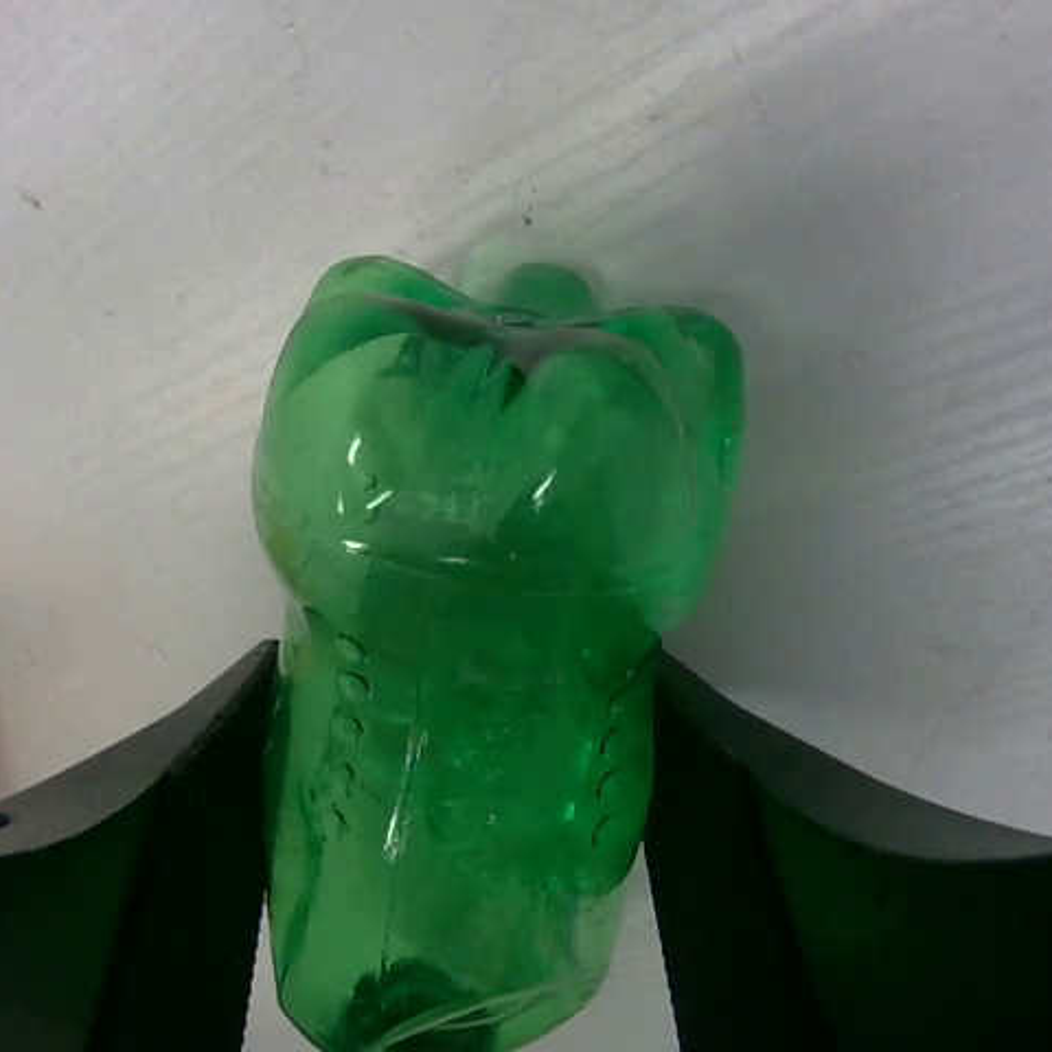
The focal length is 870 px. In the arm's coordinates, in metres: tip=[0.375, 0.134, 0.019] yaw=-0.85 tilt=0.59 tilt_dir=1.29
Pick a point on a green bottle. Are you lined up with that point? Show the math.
Green bottle: pixel (485, 724)
Spot straight below the gripper: (460, 643)
Error right in the image ≈ 0.020 m
Error up in the image ≈ 0.015 m (measured parallel to the ground, though from here the point appears below the landing spot)
Image right, in the arm's axes = (cos(yaw), sin(yaw)) = (cos(-0.85), sin(-0.85)) = (0.660, -0.751)
Image up, in the arm's axes = (-sin(yaw), cos(yaw)) = (0.751, 0.660)
Move = error right · image right + error up · image up = 0.020 · (0.660, -0.751) + 0.015 · (0.751, 0.660) = (0.024, -0.005) m
Goal = tip + move = (0.375, 0.134) + (0.024, -0.005) = (0.399, 0.129) m
Distance to move = √(0.024² + (-0.005)²) = 0.025 m
Lined up (within 0.02 m)? 0.025 ≥ 0.02, so no
